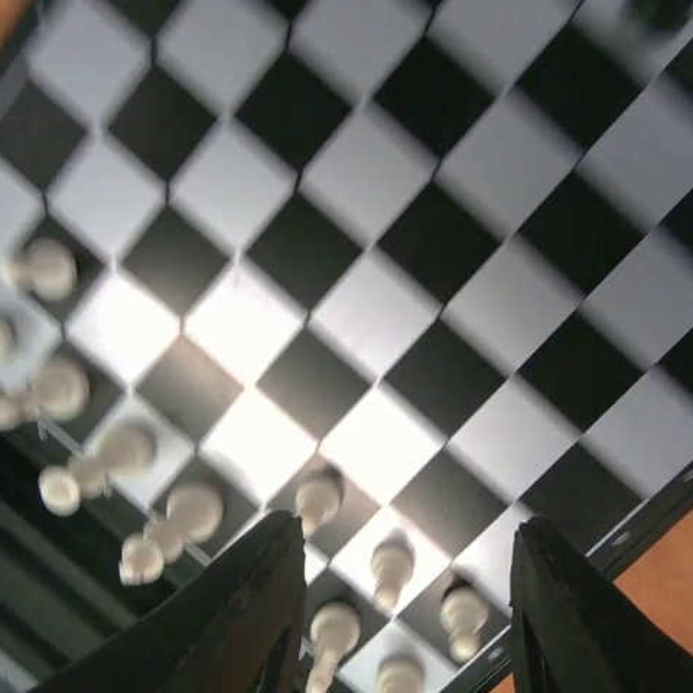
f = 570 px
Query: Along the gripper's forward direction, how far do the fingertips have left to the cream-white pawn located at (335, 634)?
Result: 6.2 cm
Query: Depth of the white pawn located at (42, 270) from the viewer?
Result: 18.5 cm
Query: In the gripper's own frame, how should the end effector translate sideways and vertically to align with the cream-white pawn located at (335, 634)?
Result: left by 2.7 cm; down by 10.5 cm
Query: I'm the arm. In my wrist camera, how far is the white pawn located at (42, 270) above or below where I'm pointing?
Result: up by 1.4 cm
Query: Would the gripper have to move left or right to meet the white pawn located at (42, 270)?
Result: left
